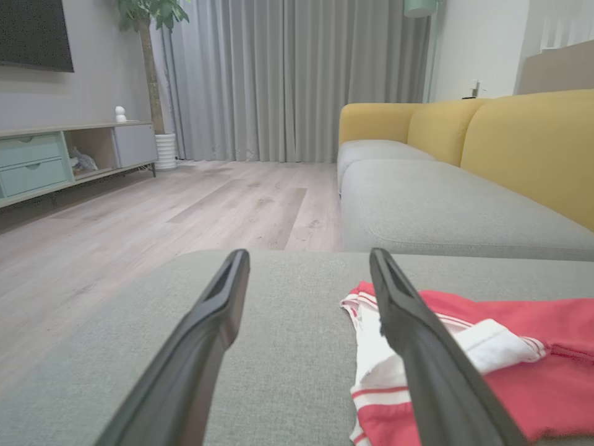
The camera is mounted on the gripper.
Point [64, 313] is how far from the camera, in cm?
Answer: 94.0
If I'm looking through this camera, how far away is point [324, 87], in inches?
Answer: 136.4
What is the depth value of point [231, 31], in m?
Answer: 3.380
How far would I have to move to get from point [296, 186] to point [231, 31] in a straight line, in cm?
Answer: 210.6
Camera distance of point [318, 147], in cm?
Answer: 369.0
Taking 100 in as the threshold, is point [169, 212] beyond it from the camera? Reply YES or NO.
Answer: NO
